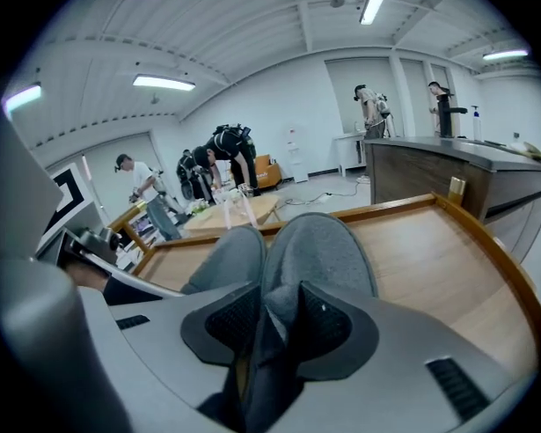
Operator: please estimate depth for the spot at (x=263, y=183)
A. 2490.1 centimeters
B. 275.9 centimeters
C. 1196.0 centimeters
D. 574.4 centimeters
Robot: B
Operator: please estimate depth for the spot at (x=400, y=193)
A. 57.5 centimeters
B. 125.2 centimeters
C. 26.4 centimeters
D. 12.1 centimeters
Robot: C
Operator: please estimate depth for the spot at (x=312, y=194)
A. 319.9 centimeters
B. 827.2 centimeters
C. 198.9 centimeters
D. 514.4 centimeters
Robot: C
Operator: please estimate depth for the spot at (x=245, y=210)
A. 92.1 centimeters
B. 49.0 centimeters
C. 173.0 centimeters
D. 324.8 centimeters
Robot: A
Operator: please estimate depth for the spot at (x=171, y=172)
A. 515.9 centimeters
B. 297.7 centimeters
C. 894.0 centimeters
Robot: B
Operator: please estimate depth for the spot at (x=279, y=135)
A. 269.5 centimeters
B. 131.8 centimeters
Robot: A
